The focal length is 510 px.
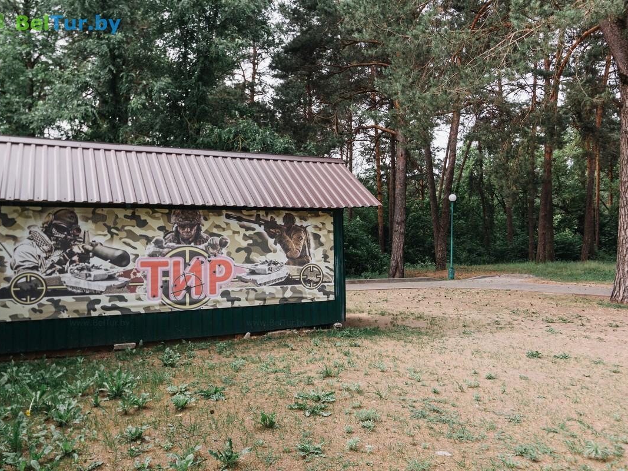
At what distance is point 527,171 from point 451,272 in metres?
5.89

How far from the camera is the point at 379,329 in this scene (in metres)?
9.97

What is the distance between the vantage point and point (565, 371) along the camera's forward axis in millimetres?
6765

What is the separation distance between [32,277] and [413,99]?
10.9 meters

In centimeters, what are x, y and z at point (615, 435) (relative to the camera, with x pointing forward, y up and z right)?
(460, -180, 272)

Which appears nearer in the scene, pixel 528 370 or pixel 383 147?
pixel 528 370

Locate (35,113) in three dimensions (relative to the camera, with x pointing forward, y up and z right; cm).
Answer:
(1880, 455, -1043)

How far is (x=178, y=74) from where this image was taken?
20.9 meters

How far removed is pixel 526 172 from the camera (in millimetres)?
18717

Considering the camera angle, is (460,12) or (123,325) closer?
(123,325)

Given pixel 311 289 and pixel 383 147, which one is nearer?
pixel 311 289

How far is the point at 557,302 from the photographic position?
14092 mm

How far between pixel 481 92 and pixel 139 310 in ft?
38.5

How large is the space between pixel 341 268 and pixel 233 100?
1541 centimetres

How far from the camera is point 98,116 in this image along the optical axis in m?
21.1

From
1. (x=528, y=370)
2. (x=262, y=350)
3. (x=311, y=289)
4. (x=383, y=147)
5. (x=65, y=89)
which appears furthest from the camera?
(x=383, y=147)

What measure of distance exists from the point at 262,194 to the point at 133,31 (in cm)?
1540

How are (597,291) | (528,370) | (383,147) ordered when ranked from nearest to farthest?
1. (528,370)
2. (597,291)
3. (383,147)

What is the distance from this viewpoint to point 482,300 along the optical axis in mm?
14794

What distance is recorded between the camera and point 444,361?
7.29 metres

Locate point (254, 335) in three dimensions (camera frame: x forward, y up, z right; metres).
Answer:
(9.33, -1.86, -1.10)

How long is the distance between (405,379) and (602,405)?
84.2 inches

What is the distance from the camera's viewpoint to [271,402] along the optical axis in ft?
17.6
